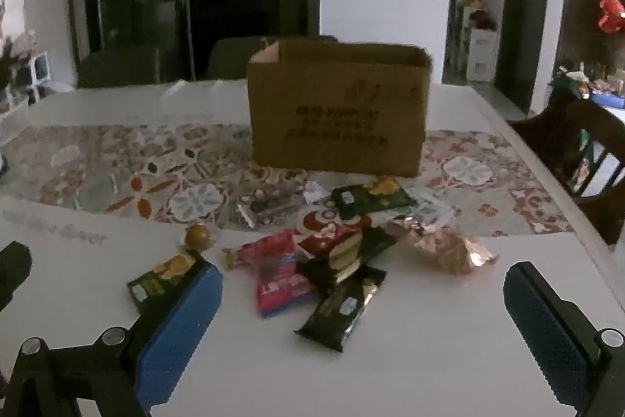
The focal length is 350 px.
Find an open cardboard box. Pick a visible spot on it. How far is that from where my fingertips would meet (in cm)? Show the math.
Where the fingertips would meet: pixel (366, 255), depth ≈ 12.9 cm
Open cardboard box: pixel (339, 107), depth ≈ 41.6 cm
Ahead = object depth - fingertip depth = 41.6 - 12.9 = 28.7 cm
Right of the fingertips ≈ -3.1 cm
Down from the fingertips ≈ -10.1 cm
Total distance = sqrt(ahead^2 + right^2 + down^2) = sqrt(28.7^2 + (-3.1)^2 + (-10.1)^2) = 30.6 cm
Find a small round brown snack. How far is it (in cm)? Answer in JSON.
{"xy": [197, 235], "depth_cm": 32.0}
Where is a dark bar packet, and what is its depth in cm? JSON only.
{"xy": [341, 307], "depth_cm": 26.2}
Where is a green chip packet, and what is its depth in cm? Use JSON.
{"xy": [161, 276], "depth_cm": 26.7}
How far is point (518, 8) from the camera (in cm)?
298.9
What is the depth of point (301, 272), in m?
0.287
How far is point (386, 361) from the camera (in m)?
0.228
